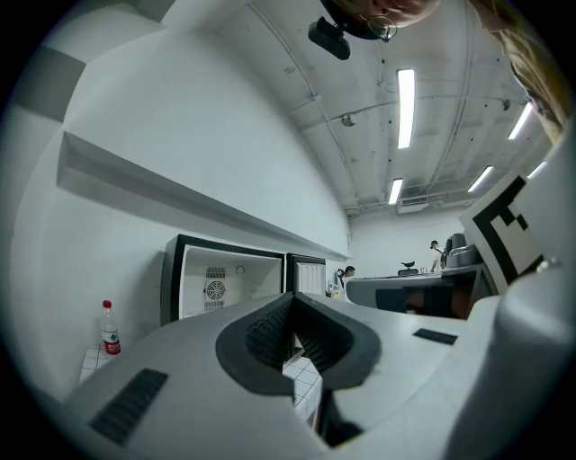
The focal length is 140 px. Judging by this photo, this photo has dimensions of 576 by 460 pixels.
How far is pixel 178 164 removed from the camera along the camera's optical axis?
44.0 cm

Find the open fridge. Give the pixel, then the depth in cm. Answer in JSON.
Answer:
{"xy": [229, 282], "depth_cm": 56.3}

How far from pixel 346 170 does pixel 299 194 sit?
1.644m

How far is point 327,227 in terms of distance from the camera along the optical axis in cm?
215.0

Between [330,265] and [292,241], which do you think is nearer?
[292,241]

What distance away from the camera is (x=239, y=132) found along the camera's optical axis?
762mm

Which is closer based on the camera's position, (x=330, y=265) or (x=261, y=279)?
(x=261, y=279)

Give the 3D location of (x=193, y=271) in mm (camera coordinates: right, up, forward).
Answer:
(-373, -166, 449)

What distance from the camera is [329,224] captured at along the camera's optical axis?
2331mm

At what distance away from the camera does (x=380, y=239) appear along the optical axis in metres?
4.074

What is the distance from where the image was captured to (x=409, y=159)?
2284 mm

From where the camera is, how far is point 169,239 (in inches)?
19.44

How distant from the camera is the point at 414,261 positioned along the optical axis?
257.5cm

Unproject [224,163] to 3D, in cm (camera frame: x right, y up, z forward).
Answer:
(-35.0, 35.7, 65.0)

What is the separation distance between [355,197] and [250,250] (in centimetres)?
352.1

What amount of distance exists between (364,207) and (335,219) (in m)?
1.989

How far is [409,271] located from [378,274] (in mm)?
1343

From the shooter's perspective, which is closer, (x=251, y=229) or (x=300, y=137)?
(x=251, y=229)
